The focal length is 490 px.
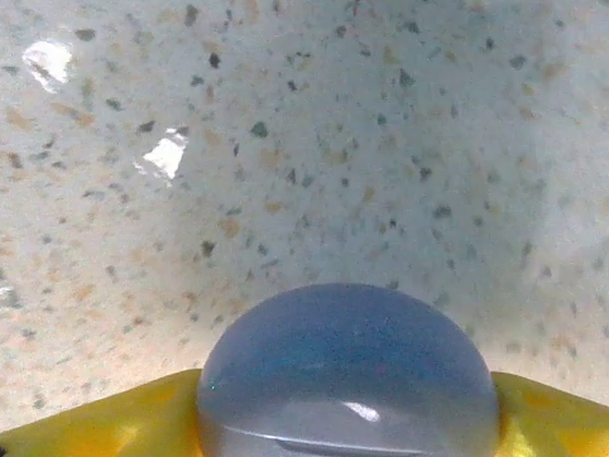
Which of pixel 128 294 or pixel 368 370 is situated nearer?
pixel 368 370

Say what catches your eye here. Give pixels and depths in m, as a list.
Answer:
- round pale lavender charging case (346, 383): 0.066 m

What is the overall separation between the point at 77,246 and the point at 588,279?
0.324 feet

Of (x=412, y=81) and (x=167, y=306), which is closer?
(x=412, y=81)

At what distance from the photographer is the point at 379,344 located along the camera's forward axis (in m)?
0.067

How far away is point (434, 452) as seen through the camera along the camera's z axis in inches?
2.67

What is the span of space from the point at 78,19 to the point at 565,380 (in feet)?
0.378

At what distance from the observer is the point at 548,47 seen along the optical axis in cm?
7.1

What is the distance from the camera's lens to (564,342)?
98 mm

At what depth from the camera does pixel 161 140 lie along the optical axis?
0.086 metres

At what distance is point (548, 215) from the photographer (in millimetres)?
85

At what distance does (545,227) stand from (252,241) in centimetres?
5.4

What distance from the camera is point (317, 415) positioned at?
68mm

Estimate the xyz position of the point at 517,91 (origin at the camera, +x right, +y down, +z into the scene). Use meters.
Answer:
(0.034, -0.022, 0.075)

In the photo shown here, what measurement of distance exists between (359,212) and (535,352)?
50 mm

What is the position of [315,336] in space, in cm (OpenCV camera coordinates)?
(0.2, 1.5, 6.8)

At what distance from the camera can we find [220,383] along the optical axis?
73 millimetres

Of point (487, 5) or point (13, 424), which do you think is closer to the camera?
point (487, 5)
